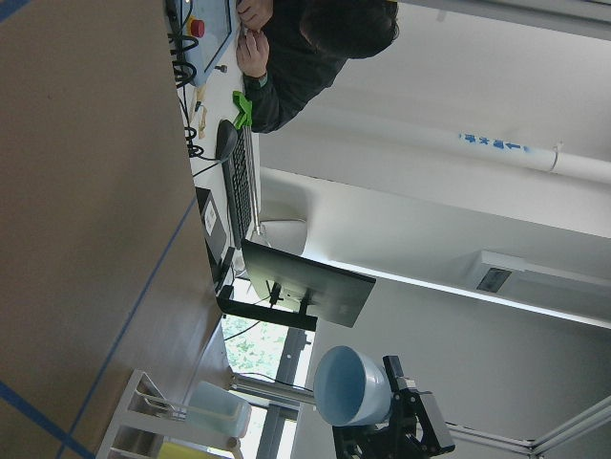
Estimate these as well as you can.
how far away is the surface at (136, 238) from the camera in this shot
Close to 54.0 cm.
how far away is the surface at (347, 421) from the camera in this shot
Close to 54.3 cm.
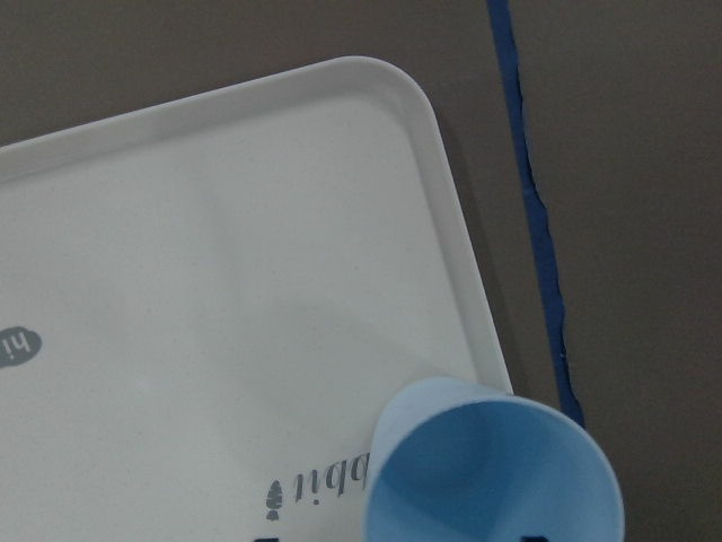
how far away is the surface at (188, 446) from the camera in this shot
Close to 22.9 cm.
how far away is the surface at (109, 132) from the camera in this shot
Close to 22.7 cm.
